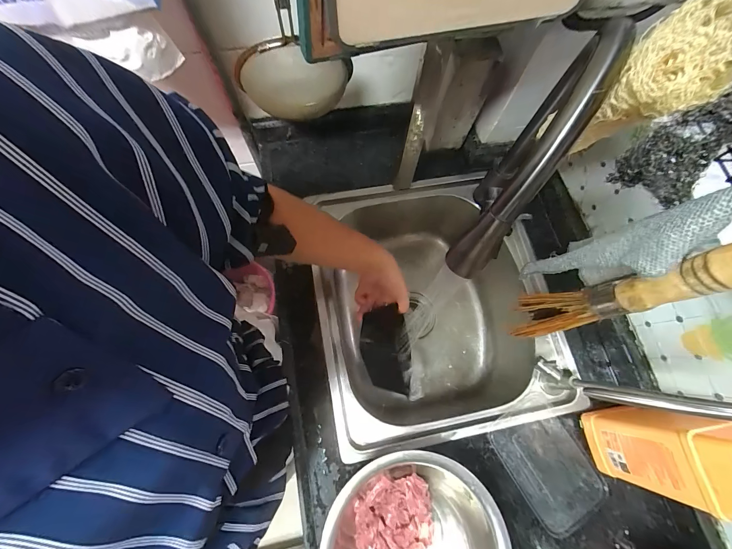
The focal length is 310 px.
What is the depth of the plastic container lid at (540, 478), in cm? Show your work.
Endpoints: (500, 429), (570, 534)
True span ≈ 19.2 cm
Span in the image = √((570 - 500)² + (534 - 429)²) = 126 px
Distance from the camera = focal length × true span / span in the image = 310 × 19.2 / 126 = 47.2 cm
